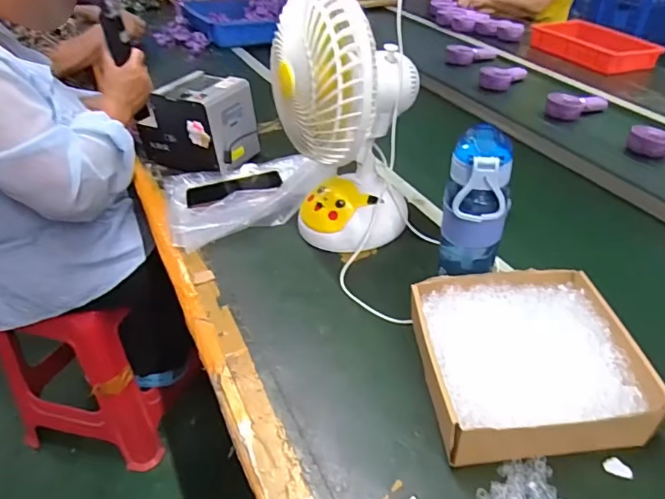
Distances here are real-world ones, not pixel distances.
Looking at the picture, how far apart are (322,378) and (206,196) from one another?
18.42 inches

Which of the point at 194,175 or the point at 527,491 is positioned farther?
the point at 194,175

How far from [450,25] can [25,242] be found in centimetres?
149.7

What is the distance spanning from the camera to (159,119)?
2.940ft

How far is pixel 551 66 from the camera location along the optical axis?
61.53 inches

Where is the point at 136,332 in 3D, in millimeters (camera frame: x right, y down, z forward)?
(-428, 185, 1112)

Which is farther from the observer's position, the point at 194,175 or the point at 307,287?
the point at 194,175

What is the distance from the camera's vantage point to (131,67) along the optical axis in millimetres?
922

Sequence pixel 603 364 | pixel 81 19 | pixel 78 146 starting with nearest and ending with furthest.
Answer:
pixel 603 364 → pixel 78 146 → pixel 81 19

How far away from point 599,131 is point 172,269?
3.224ft

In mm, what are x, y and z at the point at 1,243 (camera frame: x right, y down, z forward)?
(-574, -8, 903)

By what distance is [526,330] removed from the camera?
522 millimetres

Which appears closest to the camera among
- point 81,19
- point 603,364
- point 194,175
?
point 603,364

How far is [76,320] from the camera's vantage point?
3.300ft

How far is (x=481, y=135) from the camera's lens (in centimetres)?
53.1

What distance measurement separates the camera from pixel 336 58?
55.0cm

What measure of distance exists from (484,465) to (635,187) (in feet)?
2.431

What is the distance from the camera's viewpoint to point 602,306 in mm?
533

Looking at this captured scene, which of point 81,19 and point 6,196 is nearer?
point 6,196

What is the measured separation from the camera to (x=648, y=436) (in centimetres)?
45.0

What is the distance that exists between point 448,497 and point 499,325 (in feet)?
0.619

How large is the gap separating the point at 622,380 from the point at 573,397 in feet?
0.195

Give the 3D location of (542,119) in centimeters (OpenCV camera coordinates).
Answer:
(51.0, -31.3, 116.6)
